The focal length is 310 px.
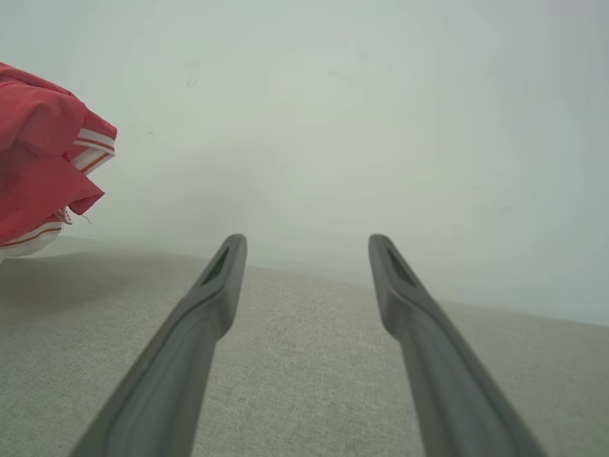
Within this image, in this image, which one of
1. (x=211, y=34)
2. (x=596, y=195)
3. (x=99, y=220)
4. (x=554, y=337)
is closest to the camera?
(x=554, y=337)

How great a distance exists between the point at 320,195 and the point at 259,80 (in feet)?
0.716

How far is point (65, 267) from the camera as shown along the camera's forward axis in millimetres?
420

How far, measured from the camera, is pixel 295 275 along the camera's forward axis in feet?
1.415

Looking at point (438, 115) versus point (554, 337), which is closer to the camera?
point (554, 337)

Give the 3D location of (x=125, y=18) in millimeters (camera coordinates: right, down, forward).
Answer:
(-323, -380, 538)

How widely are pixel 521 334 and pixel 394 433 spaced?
0.197 metres

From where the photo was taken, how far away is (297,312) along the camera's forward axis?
0.331 metres

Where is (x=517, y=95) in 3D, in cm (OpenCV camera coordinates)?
(29.6, -18.5, 42.0)

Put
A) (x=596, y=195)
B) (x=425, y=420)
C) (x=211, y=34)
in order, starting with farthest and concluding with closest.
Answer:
1. (x=211, y=34)
2. (x=596, y=195)
3. (x=425, y=420)

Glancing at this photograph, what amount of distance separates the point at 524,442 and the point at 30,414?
0.301m

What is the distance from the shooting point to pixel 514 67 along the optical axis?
40.9 centimetres

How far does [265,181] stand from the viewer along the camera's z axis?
0.575 m

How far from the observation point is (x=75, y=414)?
21.4 centimetres

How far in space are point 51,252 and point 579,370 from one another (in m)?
0.675

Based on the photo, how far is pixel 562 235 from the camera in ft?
1.532

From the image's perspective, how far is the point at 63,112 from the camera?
0.266m

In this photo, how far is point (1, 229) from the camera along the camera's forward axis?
0.874ft

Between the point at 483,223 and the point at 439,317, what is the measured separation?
1.620 ft

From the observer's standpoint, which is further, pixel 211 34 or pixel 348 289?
pixel 211 34

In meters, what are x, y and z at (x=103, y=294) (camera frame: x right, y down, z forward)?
(-0.232, 0.077, 0.354)

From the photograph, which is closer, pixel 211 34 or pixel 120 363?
pixel 120 363

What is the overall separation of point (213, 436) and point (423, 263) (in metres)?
0.444
